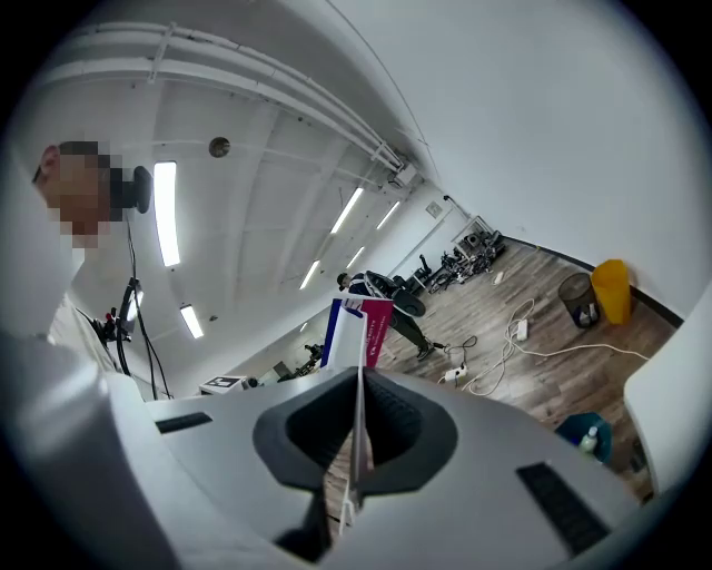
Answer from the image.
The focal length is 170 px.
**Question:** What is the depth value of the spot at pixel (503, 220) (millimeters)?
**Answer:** 2174 millimeters.

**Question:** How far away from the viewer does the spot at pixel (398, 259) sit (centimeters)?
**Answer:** 580.6 centimeters.

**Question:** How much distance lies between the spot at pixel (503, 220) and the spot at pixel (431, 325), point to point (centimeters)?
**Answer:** 221.7 centimeters.

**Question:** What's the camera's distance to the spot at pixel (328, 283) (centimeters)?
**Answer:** 598.8 centimeters.

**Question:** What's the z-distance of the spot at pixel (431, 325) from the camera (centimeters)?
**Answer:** 294.5 centimeters.

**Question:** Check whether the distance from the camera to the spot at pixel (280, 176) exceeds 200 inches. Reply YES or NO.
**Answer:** NO.

